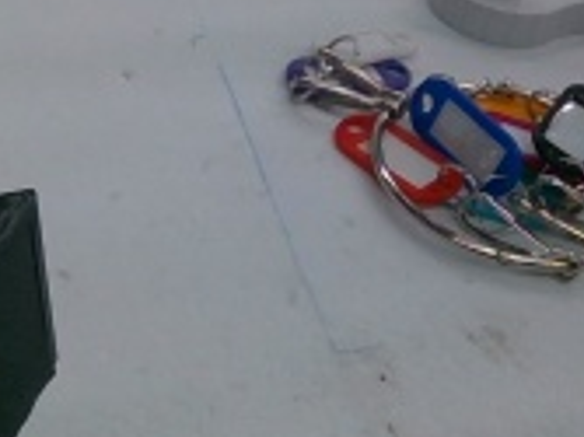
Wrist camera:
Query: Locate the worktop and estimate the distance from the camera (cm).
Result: (120,288), 20 cm
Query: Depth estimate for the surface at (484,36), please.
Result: 31 cm
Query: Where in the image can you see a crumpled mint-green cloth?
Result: I don't see the crumpled mint-green cloth anywhere in the frame.
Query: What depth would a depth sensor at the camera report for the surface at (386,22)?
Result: 31 cm
